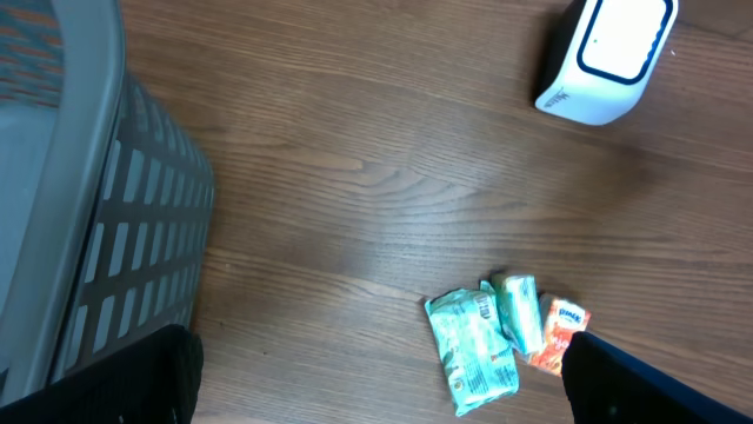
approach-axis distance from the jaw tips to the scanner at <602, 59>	32.5 centimeters
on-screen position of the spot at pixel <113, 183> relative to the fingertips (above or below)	Above
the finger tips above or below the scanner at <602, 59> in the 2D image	Below
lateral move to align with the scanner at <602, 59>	Right: 21.7 centimeters
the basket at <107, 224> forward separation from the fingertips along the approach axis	7.6 centimeters
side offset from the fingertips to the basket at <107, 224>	Left: 11.8 centimeters
